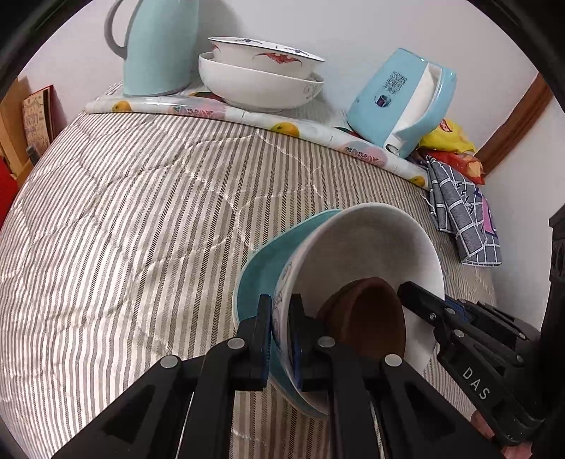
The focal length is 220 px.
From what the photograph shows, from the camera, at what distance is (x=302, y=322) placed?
9.2 centimetres

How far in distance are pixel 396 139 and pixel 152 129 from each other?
1.199 ft

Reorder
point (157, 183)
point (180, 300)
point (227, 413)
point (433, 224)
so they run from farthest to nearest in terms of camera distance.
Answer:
1. point (433, 224)
2. point (157, 183)
3. point (180, 300)
4. point (227, 413)

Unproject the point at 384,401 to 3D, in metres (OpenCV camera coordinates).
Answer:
(0.035, 0.053, 0.052)

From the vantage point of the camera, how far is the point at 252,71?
0.186 m

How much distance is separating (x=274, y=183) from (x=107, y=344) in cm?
22.0

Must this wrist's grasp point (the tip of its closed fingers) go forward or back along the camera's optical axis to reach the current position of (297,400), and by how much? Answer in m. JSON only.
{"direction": "back", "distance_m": 0.024}

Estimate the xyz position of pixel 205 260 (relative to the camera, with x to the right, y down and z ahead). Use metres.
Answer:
(-0.059, 0.012, 0.168)

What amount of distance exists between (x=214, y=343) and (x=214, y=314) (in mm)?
22

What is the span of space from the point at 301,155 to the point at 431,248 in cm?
19.9

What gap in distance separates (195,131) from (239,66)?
0.102 m

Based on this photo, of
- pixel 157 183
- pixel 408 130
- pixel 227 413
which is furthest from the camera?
pixel 408 130

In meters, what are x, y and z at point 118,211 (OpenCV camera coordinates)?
(-0.150, -0.032, 0.161)

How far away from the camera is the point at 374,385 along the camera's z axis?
6.2 centimetres

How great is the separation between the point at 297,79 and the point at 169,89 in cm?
20.8

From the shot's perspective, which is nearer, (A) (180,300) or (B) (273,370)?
(B) (273,370)

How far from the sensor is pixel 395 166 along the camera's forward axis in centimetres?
29.7

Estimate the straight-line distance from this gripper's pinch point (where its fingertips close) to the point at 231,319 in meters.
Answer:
0.047

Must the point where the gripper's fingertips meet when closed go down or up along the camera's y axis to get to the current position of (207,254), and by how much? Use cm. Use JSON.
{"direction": "up", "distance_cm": 2.8}

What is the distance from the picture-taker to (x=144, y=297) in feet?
0.456

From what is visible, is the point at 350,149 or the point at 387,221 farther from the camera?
the point at 350,149

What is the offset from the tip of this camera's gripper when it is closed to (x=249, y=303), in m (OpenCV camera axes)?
(-0.017, 0.000, -0.006)

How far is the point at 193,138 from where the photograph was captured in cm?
22.4

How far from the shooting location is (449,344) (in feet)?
0.241

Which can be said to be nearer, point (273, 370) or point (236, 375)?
point (236, 375)

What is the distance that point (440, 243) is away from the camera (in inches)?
11.18

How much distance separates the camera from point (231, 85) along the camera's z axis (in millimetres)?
208
